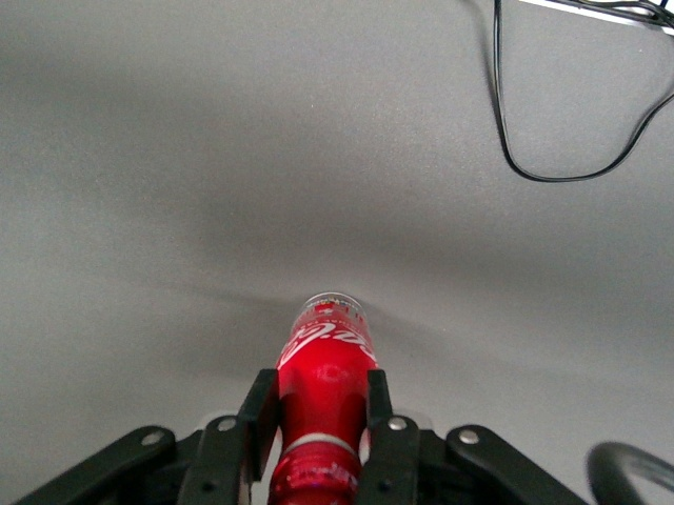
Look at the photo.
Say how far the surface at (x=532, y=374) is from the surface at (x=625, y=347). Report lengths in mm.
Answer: 72 mm
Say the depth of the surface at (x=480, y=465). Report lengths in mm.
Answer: 91 mm
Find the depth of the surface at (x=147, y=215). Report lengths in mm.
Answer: 275 mm
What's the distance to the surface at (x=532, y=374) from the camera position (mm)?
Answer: 294 mm
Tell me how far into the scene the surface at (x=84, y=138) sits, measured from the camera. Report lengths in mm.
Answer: 269 mm
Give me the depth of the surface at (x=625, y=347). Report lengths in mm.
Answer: 295 mm
